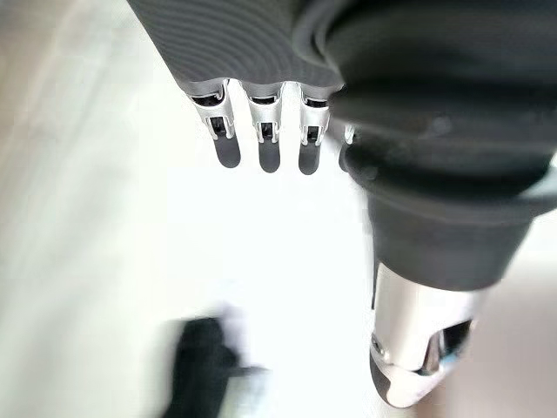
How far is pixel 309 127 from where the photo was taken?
6.12 inches

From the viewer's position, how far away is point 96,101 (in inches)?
16.36

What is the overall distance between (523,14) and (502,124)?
14 millimetres

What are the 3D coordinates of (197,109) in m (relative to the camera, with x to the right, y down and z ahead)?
(-0.042, -0.056, 0.133)

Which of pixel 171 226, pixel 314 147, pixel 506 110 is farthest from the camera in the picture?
pixel 171 226

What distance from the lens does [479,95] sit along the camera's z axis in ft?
0.137

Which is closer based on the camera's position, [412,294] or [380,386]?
[412,294]

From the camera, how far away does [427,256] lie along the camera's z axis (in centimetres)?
6.0

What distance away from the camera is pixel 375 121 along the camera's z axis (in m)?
0.052

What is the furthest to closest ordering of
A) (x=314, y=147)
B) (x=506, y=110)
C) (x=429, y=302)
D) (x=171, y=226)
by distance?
(x=171, y=226) → (x=314, y=147) → (x=429, y=302) → (x=506, y=110)

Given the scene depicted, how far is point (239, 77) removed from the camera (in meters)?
0.085

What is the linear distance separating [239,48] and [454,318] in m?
0.090

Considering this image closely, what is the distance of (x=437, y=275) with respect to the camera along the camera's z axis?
0.062 meters

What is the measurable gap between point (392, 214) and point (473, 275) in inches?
0.89

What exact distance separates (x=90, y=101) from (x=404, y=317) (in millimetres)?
514

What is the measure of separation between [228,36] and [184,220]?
1.320 feet

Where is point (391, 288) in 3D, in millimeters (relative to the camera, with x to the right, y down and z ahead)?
(29, 17, 73)

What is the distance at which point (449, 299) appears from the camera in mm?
66

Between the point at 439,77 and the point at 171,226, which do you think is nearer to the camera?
the point at 439,77

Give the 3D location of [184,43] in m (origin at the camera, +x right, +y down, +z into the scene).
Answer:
(-0.027, -0.049, 0.074)

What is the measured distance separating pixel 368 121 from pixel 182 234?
42.2 centimetres

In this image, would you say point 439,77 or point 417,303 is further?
point 417,303

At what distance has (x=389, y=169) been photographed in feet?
0.185
